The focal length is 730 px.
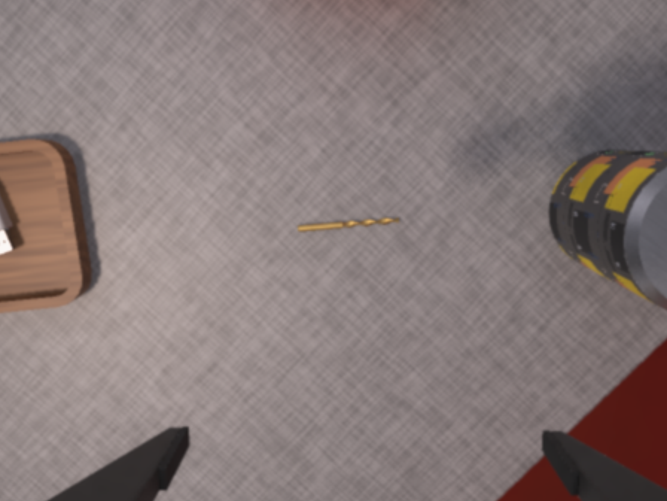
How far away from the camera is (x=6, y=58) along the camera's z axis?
402mm

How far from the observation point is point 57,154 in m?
0.39

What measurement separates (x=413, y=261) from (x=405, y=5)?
140 mm

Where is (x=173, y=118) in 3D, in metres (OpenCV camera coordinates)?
(-0.089, -0.073, 0.404)

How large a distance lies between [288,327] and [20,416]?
0.17 m

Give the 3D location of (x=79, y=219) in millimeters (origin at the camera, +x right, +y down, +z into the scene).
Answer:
(-142, -17, 408)

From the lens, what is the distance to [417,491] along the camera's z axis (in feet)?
1.42

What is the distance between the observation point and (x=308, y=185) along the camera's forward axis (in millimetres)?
408

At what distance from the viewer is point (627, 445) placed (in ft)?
3.17

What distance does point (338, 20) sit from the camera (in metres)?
0.39

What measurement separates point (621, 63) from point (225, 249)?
0.787 ft

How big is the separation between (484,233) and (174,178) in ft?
0.58

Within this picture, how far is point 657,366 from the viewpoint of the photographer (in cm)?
104.9

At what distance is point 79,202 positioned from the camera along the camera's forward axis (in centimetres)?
41.0

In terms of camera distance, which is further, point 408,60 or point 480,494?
point 480,494

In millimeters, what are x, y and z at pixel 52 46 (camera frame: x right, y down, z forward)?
(-154, -111, 400)

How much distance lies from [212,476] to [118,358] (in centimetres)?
8.9

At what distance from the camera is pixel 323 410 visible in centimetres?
42.7

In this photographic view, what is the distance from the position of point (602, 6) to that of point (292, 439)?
296 mm
